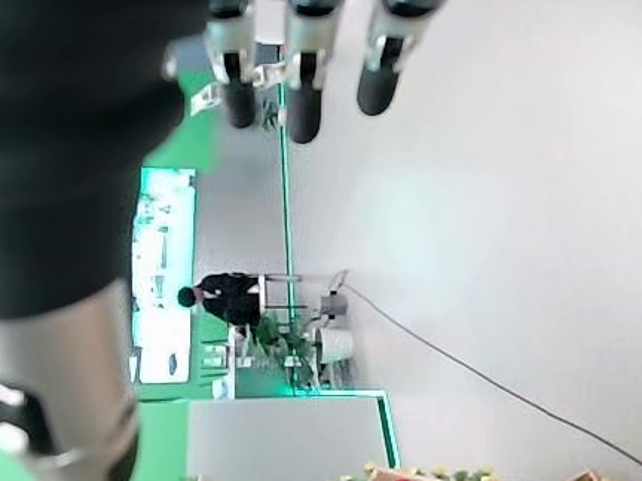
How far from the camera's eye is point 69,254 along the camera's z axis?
6.6cm

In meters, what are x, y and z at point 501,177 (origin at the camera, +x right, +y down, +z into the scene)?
(0.597, -0.216, 1.710)

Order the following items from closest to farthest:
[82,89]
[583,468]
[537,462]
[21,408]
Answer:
[82,89] → [21,408] → [583,468] → [537,462]

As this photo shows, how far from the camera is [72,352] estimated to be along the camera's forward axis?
0.077 meters

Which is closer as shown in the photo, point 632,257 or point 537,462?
point 632,257

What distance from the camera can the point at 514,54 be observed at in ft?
5.478

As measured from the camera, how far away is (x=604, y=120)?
1.280 meters

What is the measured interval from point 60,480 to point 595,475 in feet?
4.424

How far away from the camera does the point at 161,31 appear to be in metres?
0.061

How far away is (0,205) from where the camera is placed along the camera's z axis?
5.7 cm

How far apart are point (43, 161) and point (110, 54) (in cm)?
1.6

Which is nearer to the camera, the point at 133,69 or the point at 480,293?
the point at 133,69

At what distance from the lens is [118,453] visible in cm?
9.8

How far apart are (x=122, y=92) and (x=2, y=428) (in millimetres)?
74

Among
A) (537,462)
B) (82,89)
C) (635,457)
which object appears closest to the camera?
(82,89)

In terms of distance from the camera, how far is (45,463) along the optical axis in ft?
0.300

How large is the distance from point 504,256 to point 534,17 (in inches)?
29.70

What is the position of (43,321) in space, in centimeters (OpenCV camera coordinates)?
(-4.6, 1.3, 7.1)

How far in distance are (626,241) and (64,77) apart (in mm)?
1346

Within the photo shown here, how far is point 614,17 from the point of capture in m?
1.260

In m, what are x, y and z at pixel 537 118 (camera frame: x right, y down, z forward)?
(0.638, -0.372, 1.539)

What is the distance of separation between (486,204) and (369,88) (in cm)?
170.6
